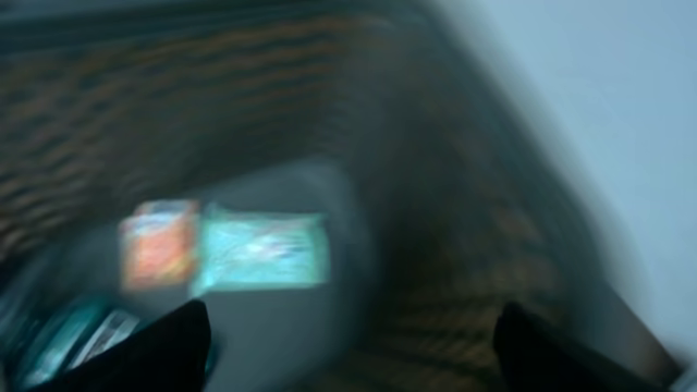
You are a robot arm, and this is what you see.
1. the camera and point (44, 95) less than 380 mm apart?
yes
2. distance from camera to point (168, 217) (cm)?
Roughly 36.9 cm.
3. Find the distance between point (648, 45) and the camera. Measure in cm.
I'd estimate 39.9 cm.
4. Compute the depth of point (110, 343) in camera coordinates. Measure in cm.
I'd say 32.0 cm.
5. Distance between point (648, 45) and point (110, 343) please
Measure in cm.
Around 64.4 cm.
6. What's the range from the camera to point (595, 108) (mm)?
Approximately 465 mm.
